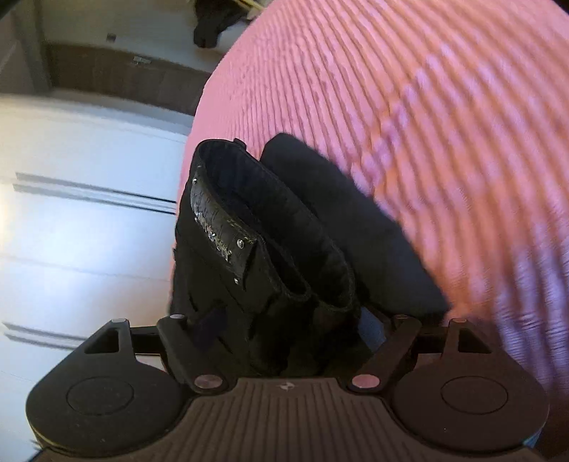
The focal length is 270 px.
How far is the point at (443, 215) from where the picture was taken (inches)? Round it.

Approximately 6 inches.

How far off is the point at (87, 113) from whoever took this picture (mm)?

About 1278 millimetres from the camera.

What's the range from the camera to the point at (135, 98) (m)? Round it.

I'd say 3.03 metres.

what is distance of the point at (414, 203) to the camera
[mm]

I'd estimate 174 millimetres.

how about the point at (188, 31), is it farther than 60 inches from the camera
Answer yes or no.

Yes

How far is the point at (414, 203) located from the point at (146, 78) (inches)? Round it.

145 inches or so.

